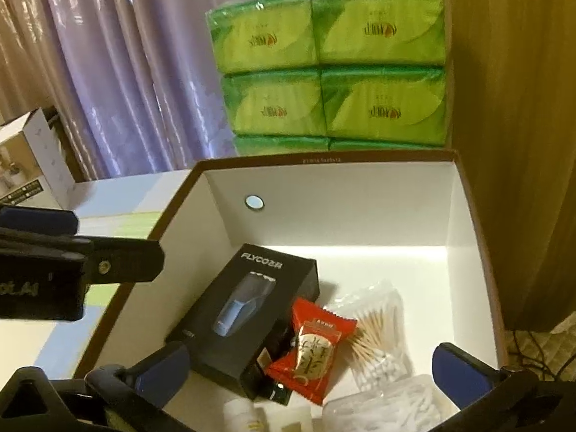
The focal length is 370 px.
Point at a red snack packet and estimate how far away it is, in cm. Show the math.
Position in the image: (304, 371)
Opposite edges: (292, 389), (326, 311)
Size in pixels = sqrt((326 - 292)^2 + (389 - 311)^2) = 85 px
Physical size: about 6.9 cm
Depth = focal length * physical size / size in pixels = 370 * 6.9 / 85 = 30.0 cm
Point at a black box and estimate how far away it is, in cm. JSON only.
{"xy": [235, 330], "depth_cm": 29.2}
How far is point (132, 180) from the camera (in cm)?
60.2
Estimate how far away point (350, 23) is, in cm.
31.8
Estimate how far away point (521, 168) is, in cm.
50.6
